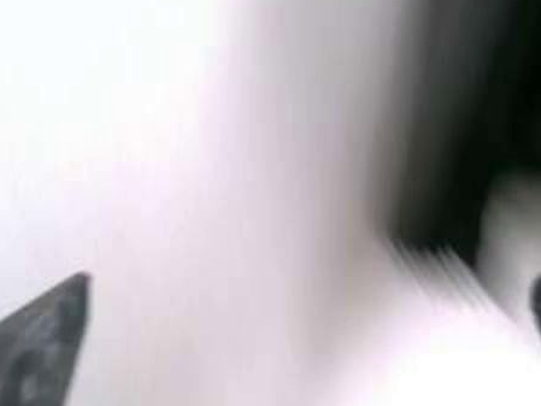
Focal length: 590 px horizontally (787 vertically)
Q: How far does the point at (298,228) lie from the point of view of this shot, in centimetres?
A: 35.3 cm
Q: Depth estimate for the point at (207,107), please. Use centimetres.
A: 33.2 cm
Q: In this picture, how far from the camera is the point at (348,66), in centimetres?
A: 33.6 cm
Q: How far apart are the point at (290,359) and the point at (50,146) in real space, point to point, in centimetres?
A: 17.3 cm
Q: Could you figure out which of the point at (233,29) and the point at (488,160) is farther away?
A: the point at (233,29)
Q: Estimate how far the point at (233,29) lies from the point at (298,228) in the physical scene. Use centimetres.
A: 9.3 cm
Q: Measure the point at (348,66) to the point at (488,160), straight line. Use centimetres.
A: 10.9 cm
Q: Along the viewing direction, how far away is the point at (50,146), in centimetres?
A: 32.7 cm
